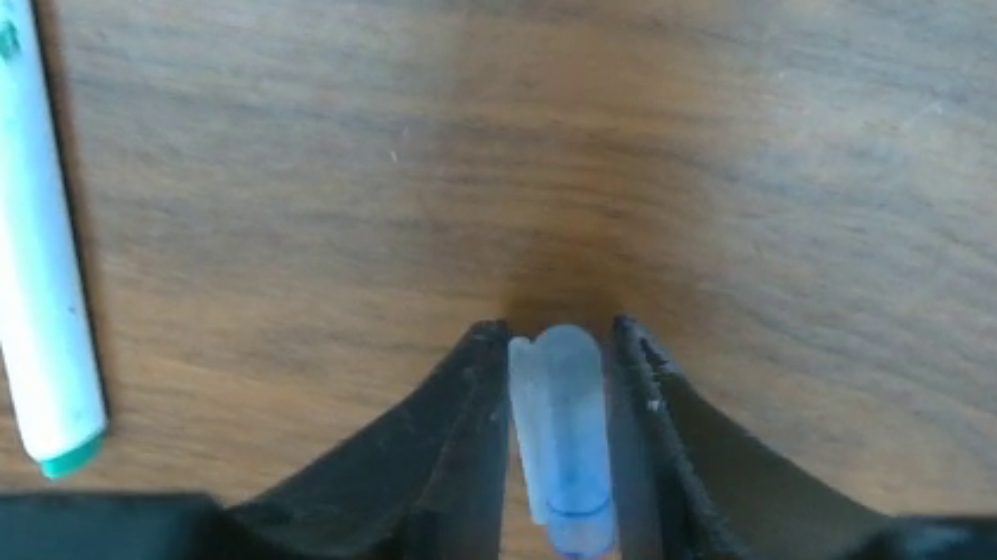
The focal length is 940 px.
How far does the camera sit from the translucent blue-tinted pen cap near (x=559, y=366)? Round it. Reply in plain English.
Close to 15 cm.
